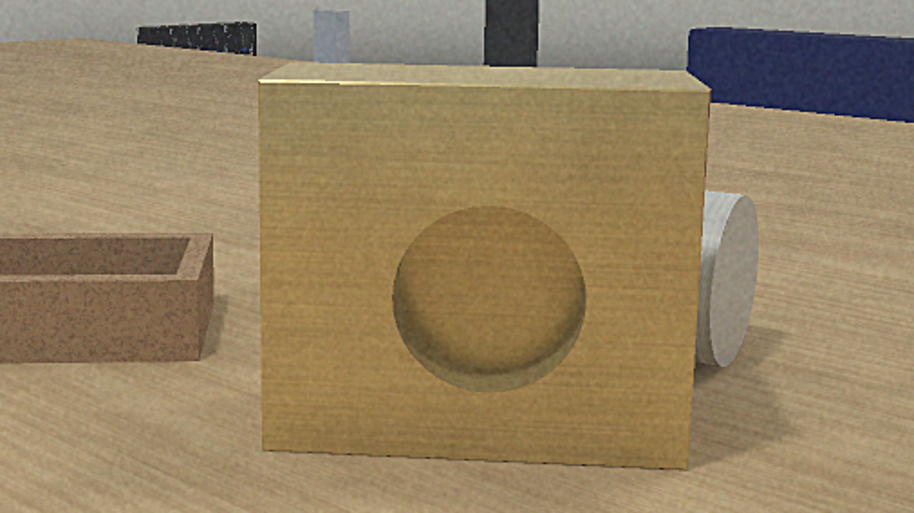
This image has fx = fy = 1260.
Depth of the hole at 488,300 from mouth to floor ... 1.7 cm
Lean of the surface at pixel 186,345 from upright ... 0°
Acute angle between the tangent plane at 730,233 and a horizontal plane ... 88°
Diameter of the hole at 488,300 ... 4.6 cm
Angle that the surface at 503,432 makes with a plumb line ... 0°
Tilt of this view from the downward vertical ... 76°
